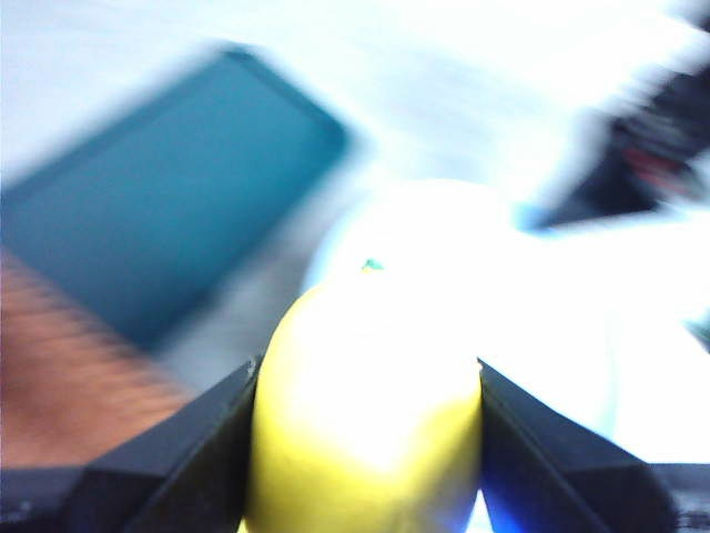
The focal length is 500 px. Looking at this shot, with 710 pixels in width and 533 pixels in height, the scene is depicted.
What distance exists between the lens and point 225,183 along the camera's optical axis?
394mm

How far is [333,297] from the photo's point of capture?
10.8 cm

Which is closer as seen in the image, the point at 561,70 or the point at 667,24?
the point at 561,70

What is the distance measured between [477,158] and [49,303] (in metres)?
0.369

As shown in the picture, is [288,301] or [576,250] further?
[576,250]

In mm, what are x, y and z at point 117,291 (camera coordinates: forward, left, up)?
(338, 164, -16)

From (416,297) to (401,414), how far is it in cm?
2.8

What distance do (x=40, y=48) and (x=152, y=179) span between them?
15.4cm

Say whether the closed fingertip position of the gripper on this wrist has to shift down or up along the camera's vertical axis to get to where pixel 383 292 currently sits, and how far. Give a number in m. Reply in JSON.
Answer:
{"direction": "up", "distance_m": 0.021}

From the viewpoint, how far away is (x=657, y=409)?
409mm

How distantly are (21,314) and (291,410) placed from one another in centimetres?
24.0

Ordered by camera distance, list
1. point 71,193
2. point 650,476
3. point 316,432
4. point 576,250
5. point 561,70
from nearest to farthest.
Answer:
point 650,476 → point 316,432 → point 71,193 → point 576,250 → point 561,70

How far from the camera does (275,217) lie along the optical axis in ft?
1.288

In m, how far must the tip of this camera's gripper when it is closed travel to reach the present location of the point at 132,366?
0.184

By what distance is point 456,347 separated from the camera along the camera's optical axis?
106mm

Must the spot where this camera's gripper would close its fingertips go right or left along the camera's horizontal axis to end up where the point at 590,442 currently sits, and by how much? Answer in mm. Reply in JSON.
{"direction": "right", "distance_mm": 34}

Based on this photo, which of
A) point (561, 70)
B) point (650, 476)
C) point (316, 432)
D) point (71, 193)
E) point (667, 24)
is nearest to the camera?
point (650, 476)

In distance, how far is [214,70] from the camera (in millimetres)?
439

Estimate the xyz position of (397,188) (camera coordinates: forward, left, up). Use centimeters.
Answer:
(43.9, -3.0, 6.9)

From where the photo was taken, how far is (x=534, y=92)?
0.543 metres

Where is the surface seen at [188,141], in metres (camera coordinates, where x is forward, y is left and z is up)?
(0.401, 0.139, 0.100)

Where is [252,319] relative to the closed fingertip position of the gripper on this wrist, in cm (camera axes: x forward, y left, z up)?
(22.2, 7.8, -1.0)

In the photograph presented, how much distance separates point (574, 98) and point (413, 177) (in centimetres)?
24.1

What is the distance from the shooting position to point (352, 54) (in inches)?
19.48

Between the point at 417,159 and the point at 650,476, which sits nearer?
the point at 650,476

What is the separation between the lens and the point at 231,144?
0.410 m

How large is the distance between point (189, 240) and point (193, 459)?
31.5 centimetres
